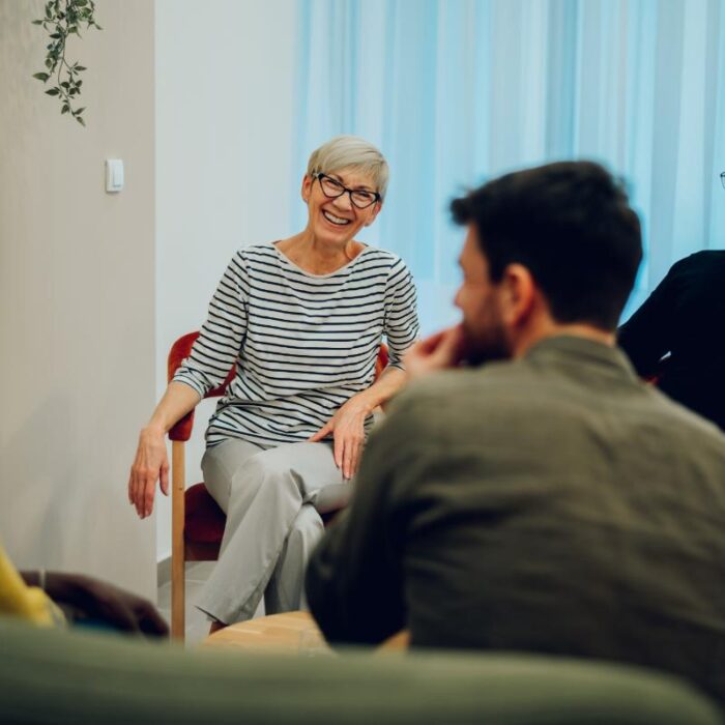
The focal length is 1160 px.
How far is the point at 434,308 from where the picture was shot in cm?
407

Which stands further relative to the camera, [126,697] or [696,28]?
[696,28]

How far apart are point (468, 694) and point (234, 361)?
2187 millimetres

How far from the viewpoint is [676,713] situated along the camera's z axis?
62cm

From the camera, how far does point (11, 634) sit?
26.0 inches

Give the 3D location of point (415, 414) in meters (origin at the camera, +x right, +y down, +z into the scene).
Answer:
(0.05, 0.05, 1.05)

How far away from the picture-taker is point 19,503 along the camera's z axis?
2.72 meters

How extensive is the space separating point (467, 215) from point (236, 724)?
0.75 metres

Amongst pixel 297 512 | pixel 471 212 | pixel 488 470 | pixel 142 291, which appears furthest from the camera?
pixel 142 291

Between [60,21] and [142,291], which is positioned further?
[142,291]

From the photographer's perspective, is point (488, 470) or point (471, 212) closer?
point (488, 470)

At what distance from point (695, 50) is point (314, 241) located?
162cm

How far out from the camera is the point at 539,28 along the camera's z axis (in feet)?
12.6

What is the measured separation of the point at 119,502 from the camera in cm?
314

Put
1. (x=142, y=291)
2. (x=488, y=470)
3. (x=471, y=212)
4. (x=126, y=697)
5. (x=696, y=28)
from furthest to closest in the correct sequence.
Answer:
(x=696, y=28) > (x=142, y=291) > (x=471, y=212) > (x=488, y=470) > (x=126, y=697)

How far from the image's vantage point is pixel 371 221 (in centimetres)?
278

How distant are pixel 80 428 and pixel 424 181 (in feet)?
5.51

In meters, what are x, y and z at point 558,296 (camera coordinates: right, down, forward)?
(0.20, -0.07, 1.17)

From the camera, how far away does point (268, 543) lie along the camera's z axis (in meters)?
2.43

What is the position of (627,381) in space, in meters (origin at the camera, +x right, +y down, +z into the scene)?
(0.26, 0.02, 1.14)

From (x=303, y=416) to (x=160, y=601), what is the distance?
1.09 meters

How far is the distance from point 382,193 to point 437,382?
5.70 ft

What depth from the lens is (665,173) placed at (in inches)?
147
